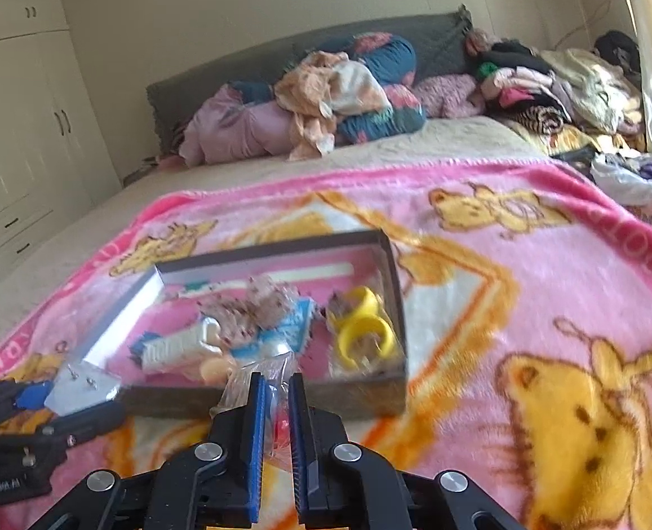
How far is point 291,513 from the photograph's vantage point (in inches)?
6.34

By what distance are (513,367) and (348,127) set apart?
110.2 centimetres

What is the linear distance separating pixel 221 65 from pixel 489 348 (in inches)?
91.99

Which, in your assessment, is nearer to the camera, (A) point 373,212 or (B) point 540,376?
(B) point 540,376

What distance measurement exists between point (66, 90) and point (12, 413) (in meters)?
3.146

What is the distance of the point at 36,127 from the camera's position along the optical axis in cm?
179.0

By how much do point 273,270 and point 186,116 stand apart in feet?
6.982

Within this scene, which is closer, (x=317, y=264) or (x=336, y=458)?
(x=336, y=458)

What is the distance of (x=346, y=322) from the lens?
0.233 meters

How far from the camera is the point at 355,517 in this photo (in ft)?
0.191

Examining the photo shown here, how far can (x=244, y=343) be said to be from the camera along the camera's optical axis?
26.6cm

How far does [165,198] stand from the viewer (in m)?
0.832

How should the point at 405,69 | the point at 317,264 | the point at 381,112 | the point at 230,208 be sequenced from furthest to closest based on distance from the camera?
the point at 405,69 → the point at 381,112 → the point at 230,208 → the point at 317,264

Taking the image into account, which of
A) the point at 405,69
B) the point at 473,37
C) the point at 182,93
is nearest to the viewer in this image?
the point at 405,69

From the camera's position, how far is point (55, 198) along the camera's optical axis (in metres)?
2.021

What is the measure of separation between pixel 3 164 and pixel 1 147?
5.27 inches

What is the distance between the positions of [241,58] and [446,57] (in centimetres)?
125.5

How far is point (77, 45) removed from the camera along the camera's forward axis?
2024 millimetres

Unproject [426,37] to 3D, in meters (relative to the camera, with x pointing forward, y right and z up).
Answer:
(1.624, 0.622, 1.310)

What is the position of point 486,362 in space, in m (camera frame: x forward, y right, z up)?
(0.231, 0.122, -0.069)

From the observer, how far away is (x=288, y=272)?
1.339 feet

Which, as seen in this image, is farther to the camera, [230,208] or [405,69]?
[405,69]

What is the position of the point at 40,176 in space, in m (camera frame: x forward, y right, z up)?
(1.877, -2.079, 0.737)
